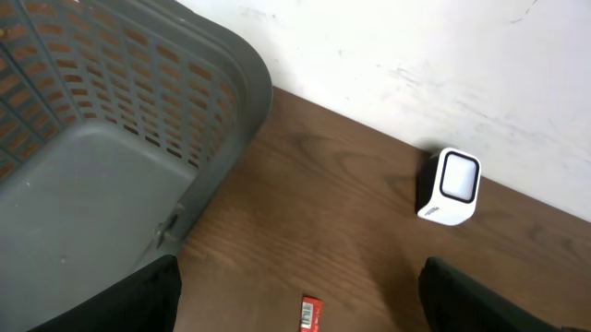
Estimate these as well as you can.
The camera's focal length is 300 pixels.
What's the sideways correction so the jaws line up with the grey basket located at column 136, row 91?
Options: right 20.7 centimetres | left 20.7 centimetres
left 20.7 centimetres
